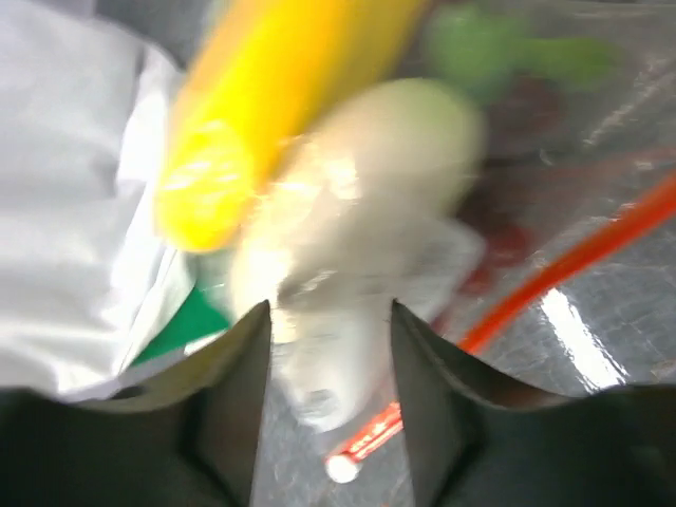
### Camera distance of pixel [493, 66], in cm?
20.9cm

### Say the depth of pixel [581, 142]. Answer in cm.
18.9cm

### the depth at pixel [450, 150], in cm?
13.7cm

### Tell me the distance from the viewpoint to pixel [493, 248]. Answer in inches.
8.9in

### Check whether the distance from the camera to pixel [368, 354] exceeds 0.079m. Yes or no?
Yes

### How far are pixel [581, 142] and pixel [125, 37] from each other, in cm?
43.3cm

